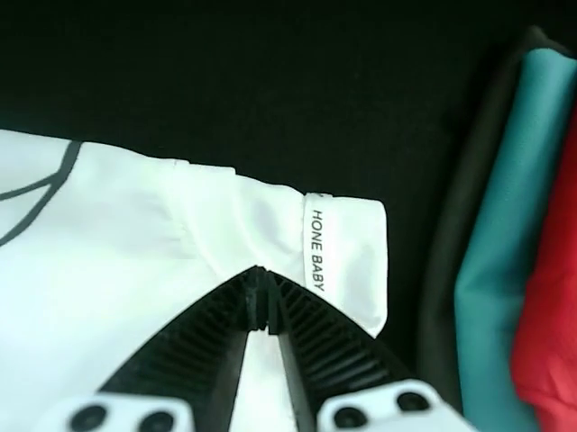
**Question:** How far is pixel (x=196, y=138) to pixel (x=314, y=35)?
A: 0.064 metres
B: 0.018 metres
C: 0.120 metres
D: 0.034 metres
**Answer:** A

**Question:** In this picture, how far from the camera is pixel (x=196, y=138)?
A: 0.502 metres
B: 0.290 metres
C: 0.168 metres
**Answer:** C

**Question:** How much distance separates the camera from pixel (x=314, y=35)?
A: 0.089 metres
B: 0.321 metres
C: 0.169 metres
D: 0.047 metres
**Answer:** C

